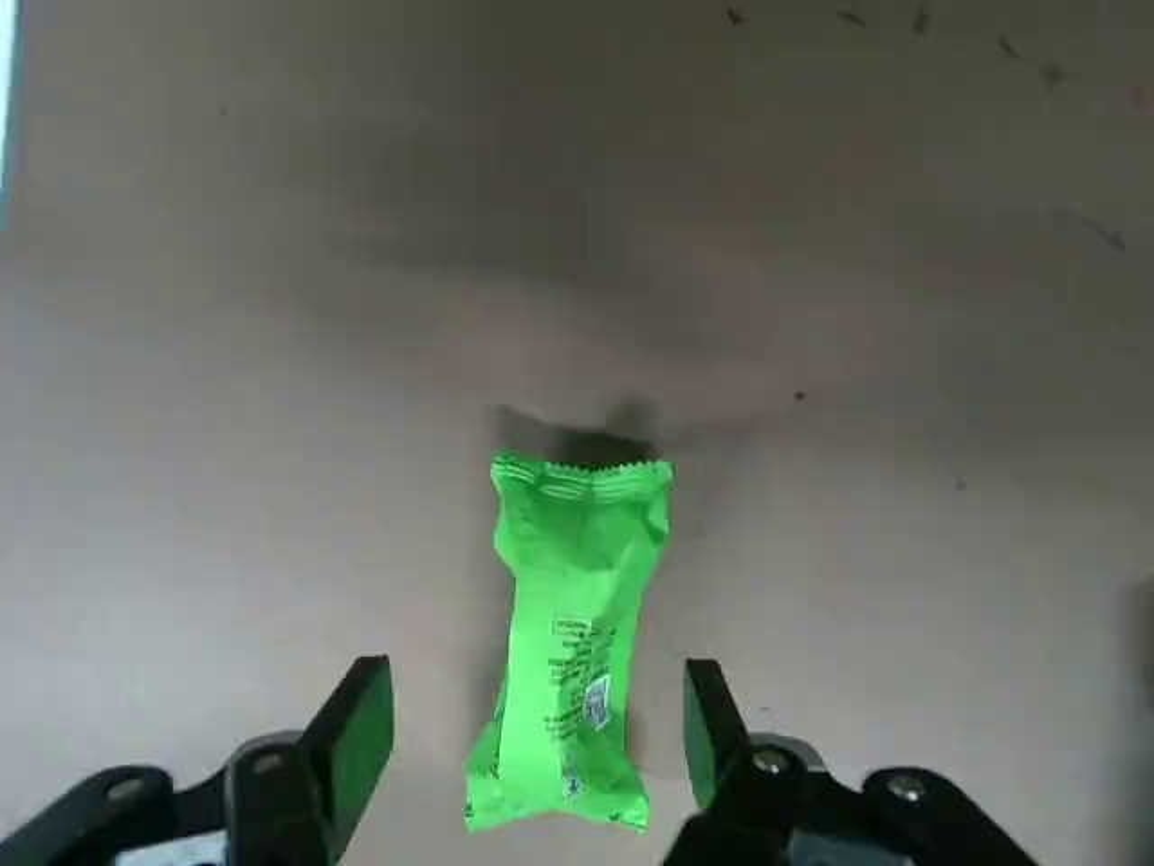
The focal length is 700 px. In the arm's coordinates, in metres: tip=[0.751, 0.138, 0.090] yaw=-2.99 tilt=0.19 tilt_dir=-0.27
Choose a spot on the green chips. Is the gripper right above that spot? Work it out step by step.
Green chips: pixel (568, 641)
Going straight down, the gripper lands at: (567, 637)
Offset right in the image ≈ 0.001 m
Offset up in the image ≈ -0.001 m
Image right, in the arm's axes = (cos(yaw), sin(yaw)) = (cos(-2.99), sin(-2.99)) = (-0.989, -0.151)
Image up, in the arm's axes = (-sin(yaw), cos(yaw)) = (0.151, -0.989)
Move = offset right · image right + offset up · image up = 0.001 · (-0.989, -0.151) + (-0.001) · (0.151, -0.989) = (-0.001, 0.001) m
Target = tip + move = (0.751, 0.138) + (-0.001, 0.001) = (0.750, 0.139) m
Distance to move = √((-0.001)² + 0.001²) = 0.001 m
Lined up (within 0.02 m)? 0.001 < 0.02, so yes
